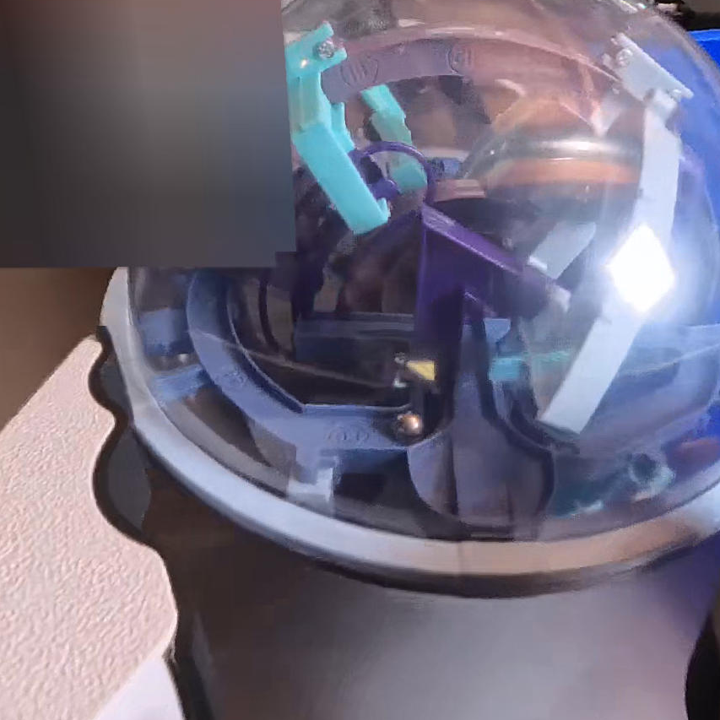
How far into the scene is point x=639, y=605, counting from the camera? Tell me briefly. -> Along the camera's viewing axis, point x=639, y=605 is 192 mm out.
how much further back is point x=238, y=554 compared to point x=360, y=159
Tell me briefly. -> The range offset of point x=238, y=554 beyond point x=360, y=159 is 95 mm.
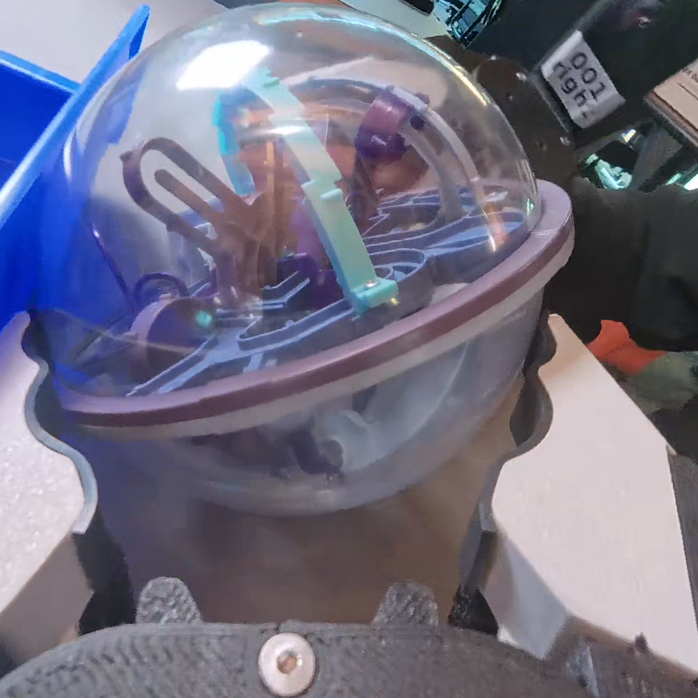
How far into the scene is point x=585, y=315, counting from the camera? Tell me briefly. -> Along the camera's viewing axis, point x=585, y=315 is 452 mm out.
